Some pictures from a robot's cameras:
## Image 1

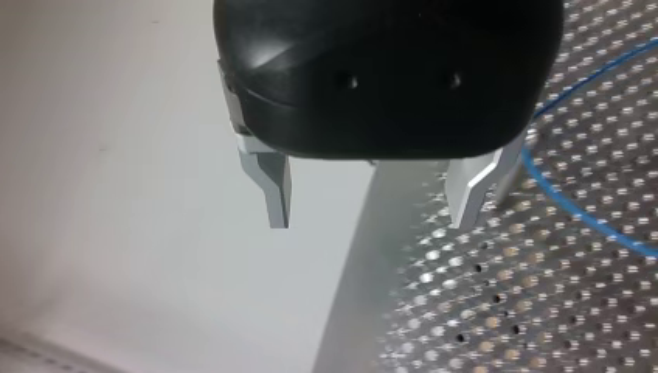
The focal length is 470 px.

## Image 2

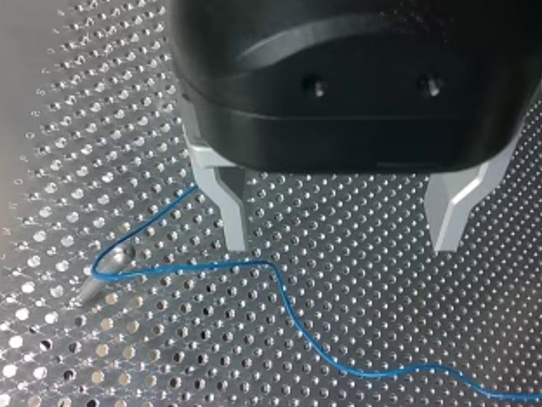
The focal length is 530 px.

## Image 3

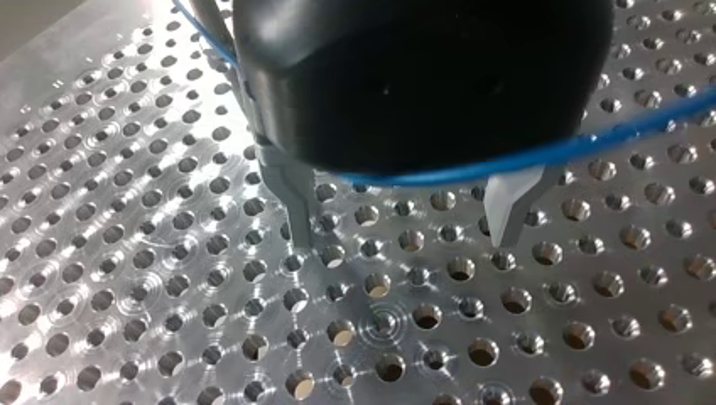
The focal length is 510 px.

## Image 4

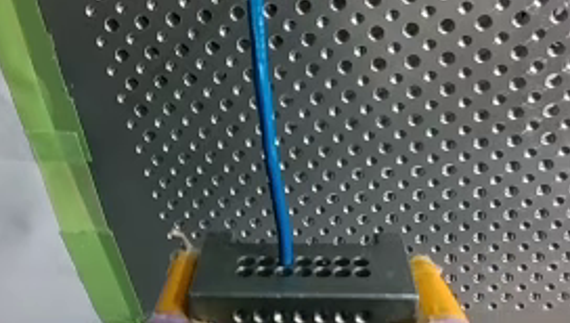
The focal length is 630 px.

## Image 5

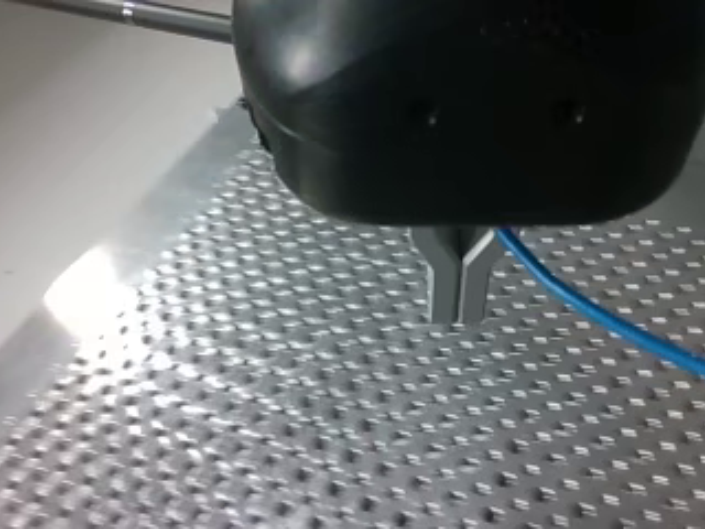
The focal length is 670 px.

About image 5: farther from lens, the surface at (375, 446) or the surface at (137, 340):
surface at (137, 340)
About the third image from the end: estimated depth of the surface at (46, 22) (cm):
29.4
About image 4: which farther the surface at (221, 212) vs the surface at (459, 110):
surface at (221, 212)
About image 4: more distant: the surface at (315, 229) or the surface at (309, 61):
surface at (315, 229)
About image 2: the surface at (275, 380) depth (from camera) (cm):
46.9
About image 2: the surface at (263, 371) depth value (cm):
46.2
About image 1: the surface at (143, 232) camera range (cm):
124.4
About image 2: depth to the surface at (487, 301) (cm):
60.4
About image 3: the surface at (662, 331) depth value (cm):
15.0
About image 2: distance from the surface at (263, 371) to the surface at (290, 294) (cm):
7.4
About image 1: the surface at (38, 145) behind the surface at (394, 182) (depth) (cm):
93.8
